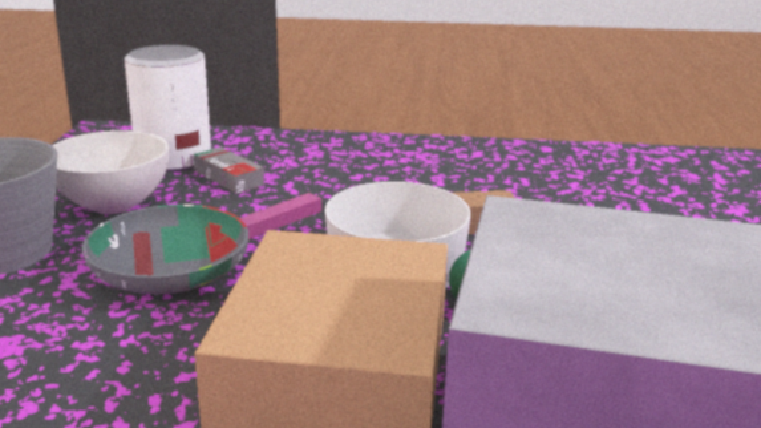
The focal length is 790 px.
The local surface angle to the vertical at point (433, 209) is 6 degrees.
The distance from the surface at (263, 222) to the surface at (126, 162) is 16.7 centimeters.
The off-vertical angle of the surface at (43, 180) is 10 degrees.
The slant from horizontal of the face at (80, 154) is 72 degrees.
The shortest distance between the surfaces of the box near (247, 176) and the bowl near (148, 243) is 9.3 centimeters.
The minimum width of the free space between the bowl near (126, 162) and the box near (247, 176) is 5.0 centimeters.
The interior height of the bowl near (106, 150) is 4.5 centimeters.
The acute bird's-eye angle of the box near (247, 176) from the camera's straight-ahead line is 43 degrees.
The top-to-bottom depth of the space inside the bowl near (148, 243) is 2.6 centimeters.
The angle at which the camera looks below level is 25 degrees.
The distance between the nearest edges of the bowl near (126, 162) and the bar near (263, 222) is 7.9 centimeters.
